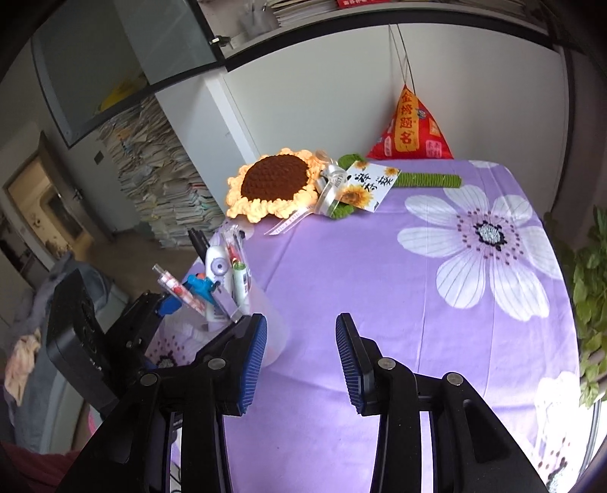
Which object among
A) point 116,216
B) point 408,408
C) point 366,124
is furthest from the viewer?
point 116,216

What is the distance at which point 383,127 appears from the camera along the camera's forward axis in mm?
538

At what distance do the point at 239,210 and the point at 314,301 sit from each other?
0.684 feet

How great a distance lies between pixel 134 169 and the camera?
1010 mm

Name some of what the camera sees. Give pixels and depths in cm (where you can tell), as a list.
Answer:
- crochet sunflower (273, 186): 36.9 cm
- sunflower card (372, 186): 33.7 cm
- leafy plant (592, 284)
- cup (275, 322)
- green stem (429, 180): 32.3 cm
- red pyramid pouch (410, 129): 41.0 cm

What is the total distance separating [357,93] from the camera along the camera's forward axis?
0.486m

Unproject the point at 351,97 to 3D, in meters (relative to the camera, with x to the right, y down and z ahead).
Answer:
(0.130, -0.427, 0.500)

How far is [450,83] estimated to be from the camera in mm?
369

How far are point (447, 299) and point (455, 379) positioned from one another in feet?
0.585

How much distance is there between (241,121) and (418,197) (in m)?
0.602

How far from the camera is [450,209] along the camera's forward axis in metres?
0.287

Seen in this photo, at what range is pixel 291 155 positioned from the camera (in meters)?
0.409

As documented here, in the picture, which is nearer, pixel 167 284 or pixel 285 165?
pixel 167 284

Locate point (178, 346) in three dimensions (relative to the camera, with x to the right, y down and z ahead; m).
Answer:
(-0.174, 0.123, 0.280)

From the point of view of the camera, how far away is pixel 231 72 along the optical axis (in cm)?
51.0

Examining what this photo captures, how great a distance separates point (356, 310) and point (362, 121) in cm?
53.7

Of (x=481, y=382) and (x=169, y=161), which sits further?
(x=169, y=161)

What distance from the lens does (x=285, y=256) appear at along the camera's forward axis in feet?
1.092
